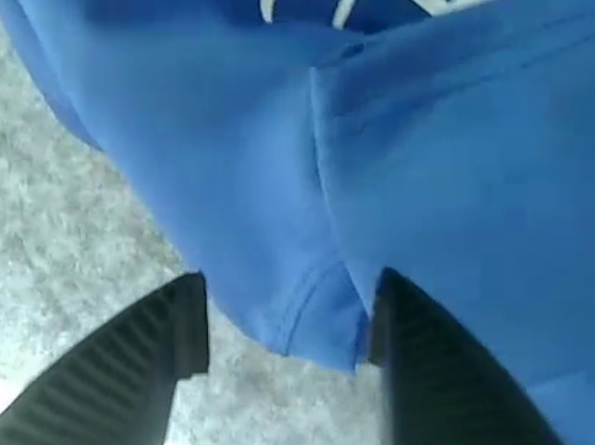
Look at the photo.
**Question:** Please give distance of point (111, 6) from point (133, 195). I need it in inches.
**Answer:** 2.2 in

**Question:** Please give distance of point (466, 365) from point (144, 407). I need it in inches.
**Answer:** 1.9 in

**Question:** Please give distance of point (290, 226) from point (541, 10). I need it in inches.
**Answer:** 3.1 in

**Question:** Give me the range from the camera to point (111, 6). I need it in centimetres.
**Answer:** 15.7 cm

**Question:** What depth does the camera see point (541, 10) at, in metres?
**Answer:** 0.155 m

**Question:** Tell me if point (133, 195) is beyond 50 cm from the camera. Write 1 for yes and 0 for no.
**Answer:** 0

